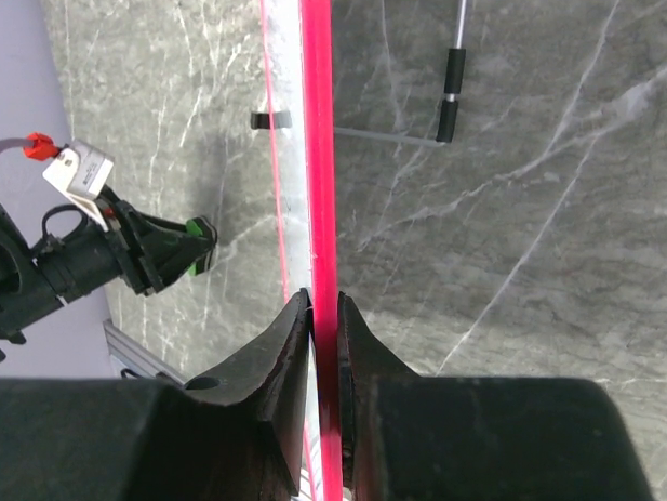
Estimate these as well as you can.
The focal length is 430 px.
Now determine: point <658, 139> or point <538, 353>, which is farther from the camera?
I'd go with point <538, 353>.
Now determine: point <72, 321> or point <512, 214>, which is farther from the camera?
I'd go with point <72, 321>.
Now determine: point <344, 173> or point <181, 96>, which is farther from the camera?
I'd go with point <181, 96>.
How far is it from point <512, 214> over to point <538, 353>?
It comes to 9.9 centimeters.
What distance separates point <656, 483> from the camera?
Estimated at 26.5 centimeters.
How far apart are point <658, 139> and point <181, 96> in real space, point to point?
About 42.8 centimeters.
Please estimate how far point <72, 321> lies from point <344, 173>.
Straight line: 68.7 centimeters.
